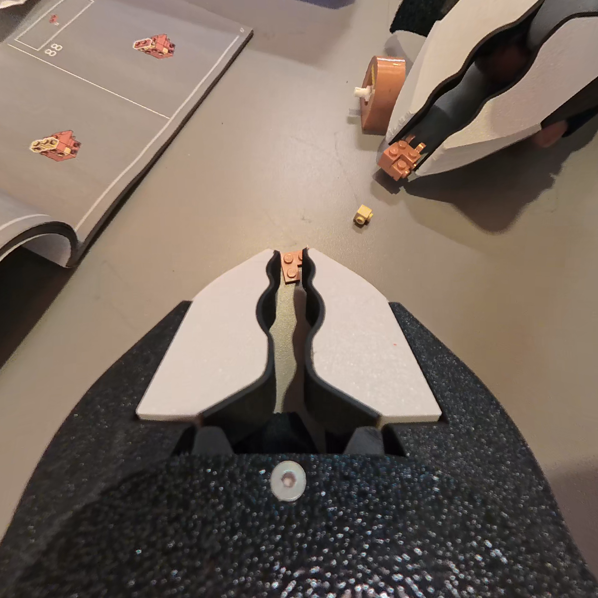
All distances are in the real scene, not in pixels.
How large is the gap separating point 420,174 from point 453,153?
0.061 feet

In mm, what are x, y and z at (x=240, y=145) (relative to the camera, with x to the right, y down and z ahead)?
(-36, -94, 173)

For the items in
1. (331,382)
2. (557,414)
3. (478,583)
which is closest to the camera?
(478,583)

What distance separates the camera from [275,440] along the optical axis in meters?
0.139

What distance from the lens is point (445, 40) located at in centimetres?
13.5

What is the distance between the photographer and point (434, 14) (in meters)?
0.171

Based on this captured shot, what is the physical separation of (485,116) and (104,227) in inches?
7.85

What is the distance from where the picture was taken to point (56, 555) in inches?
1.70

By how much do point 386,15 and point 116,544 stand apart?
31.4 centimetres

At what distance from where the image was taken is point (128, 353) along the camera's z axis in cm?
7.7

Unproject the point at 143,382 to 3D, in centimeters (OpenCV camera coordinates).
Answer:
(-3.6, 1.9, 7.0)

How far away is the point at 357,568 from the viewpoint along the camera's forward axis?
0.142 feet

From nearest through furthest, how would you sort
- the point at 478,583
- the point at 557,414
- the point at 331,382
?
the point at 478,583 → the point at 331,382 → the point at 557,414

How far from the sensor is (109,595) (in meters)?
0.041

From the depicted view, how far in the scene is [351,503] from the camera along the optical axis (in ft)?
0.161

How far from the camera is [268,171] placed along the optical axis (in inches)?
6.71

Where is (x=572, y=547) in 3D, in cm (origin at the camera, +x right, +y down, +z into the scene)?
(4.1, 3.7, 4.9)

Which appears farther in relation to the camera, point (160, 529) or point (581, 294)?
point (581, 294)

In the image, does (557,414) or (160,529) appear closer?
(160,529)

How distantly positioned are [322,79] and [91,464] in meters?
0.231

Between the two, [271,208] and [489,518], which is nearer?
[489,518]

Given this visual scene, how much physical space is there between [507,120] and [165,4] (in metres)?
0.233
